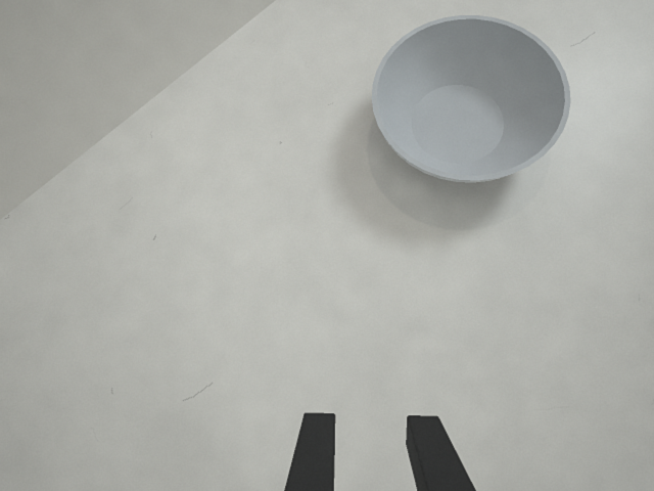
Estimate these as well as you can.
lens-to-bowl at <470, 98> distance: 27cm
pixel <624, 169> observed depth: 25cm
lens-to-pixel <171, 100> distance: 30cm
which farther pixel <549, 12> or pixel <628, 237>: pixel <549, 12>
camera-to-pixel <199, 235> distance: 26cm
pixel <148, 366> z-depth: 24cm
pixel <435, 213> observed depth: 25cm
